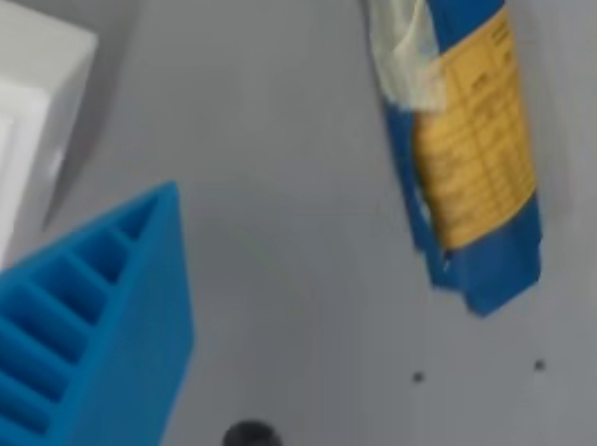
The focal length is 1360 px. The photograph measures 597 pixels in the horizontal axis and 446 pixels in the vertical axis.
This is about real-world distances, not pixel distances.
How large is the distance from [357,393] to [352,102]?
92mm

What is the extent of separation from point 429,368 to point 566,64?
102 millimetres

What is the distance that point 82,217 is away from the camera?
39.1cm

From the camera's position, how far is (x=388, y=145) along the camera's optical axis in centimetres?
37.2

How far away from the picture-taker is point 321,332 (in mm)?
400

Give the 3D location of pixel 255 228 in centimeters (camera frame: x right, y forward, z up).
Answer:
(-1.2, 38.7, -0.2)

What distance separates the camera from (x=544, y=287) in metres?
0.386

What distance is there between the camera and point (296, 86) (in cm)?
36.8

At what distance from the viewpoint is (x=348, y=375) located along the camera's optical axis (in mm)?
405

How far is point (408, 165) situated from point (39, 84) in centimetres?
9.0

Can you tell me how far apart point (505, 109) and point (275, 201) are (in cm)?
7.5

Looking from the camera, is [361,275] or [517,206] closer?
[517,206]

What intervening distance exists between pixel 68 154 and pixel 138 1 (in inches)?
1.92

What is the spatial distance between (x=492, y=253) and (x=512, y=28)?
0.198 feet

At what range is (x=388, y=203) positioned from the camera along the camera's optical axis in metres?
0.380

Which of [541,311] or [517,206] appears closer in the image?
[517,206]

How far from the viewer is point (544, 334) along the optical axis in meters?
0.393

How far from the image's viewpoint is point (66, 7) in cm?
36.5

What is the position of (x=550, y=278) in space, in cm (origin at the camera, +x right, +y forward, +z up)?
(7.2, 38.5, -1.6)

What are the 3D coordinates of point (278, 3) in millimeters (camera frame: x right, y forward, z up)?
(-5, 359, 58)
